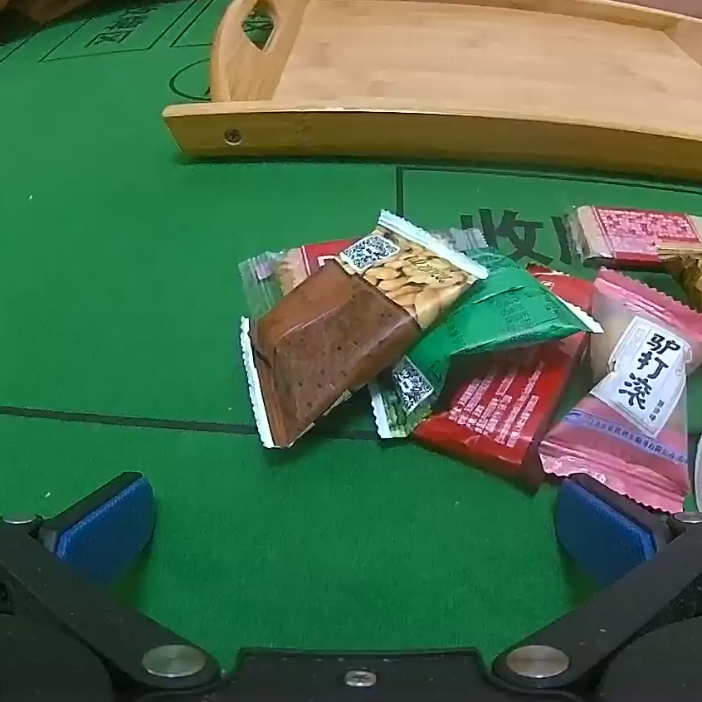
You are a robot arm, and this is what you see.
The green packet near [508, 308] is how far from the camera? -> The depth of the green packet near [508, 308] is 16.4 cm.
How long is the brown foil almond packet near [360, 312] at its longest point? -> Physically, the brown foil almond packet near [360, 312] is about 7.1 cm in length.
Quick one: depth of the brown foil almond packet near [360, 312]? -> Looking through the camera, the brown foil almond packet near [360, 312] is about 17.1 cm away.
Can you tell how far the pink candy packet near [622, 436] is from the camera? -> The range from the camera to the pink candy packet near [622, 436] is 15.5 cm.
